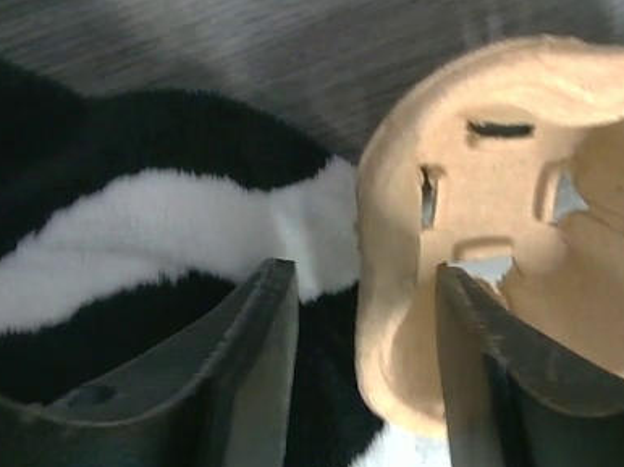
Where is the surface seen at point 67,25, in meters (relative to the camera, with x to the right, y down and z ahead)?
(-0.053, -0.046, 0.141)

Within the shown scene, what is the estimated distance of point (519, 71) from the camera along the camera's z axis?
0.403 ft

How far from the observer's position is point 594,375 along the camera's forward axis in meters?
0.079

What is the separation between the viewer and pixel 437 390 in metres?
0.169

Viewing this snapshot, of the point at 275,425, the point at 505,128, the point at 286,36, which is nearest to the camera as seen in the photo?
the point at 275,425

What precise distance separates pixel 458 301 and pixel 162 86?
0.088 meters

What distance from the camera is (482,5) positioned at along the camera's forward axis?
151 millimetres

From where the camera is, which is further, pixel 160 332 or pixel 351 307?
pixel 351 307

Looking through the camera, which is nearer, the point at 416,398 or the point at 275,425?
the point at 275,425

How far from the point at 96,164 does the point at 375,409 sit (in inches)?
3.45

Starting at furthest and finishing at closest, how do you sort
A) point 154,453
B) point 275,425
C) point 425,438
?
point 425,438 > point 275,425 > point 154,453

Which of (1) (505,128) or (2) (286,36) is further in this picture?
(1) (505,128)

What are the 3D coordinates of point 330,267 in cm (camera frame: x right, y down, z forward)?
(0.5, 0.9, 17.1)

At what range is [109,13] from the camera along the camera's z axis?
0.462 feet

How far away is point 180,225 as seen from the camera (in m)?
0.138

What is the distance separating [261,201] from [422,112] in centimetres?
4.7

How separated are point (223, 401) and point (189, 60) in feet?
0.316

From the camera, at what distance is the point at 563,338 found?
18.2cm

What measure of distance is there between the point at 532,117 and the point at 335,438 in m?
0.088

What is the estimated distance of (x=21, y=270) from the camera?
0.125m

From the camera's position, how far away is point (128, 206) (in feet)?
0.435

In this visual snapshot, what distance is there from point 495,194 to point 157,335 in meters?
0.106

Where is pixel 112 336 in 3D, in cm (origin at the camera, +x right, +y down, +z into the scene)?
(-3.8, 2.0, 12.8)
